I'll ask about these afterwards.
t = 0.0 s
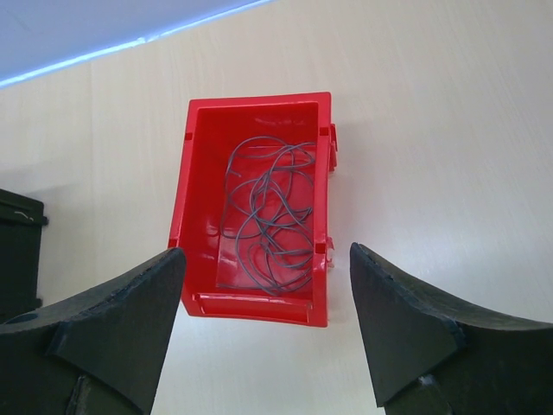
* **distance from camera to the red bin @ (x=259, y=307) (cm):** 27
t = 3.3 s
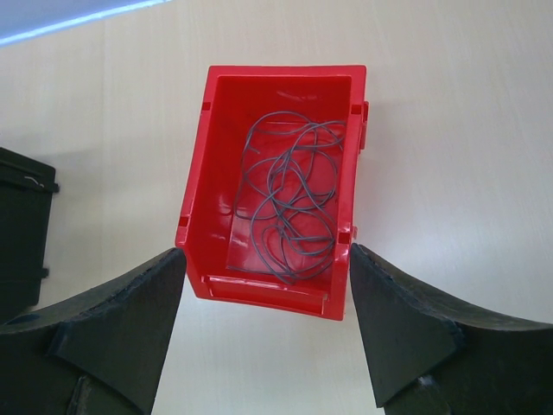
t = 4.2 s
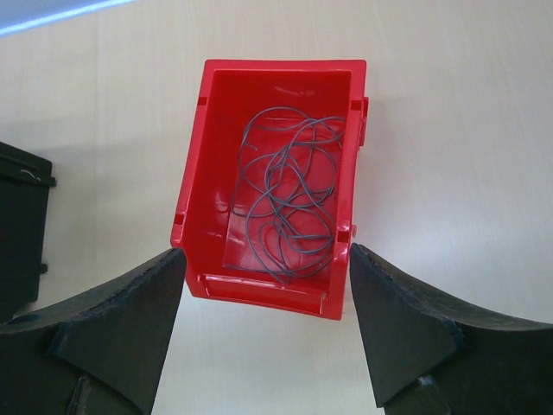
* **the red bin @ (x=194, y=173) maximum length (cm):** 18
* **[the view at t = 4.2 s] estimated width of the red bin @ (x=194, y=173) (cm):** 12
